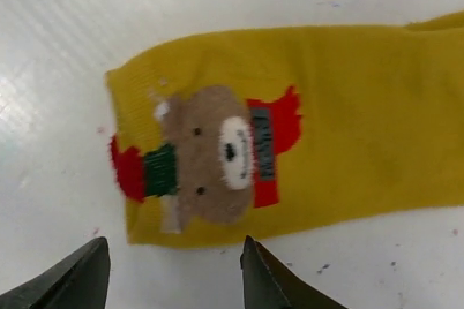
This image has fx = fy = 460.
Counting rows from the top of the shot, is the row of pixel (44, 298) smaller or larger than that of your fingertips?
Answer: larger
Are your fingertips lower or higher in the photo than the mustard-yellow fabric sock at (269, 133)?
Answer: lower
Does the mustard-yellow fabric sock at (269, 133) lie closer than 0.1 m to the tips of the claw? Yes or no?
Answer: yes
